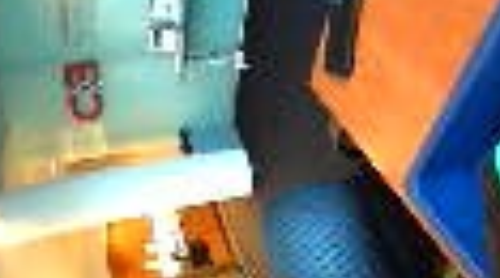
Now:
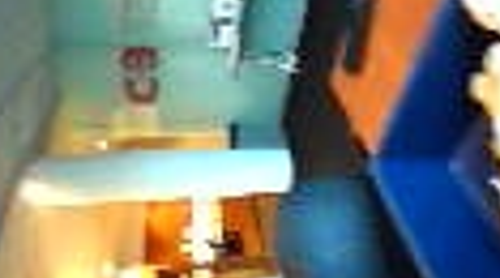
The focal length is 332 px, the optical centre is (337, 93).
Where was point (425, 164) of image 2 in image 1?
[452, 171]
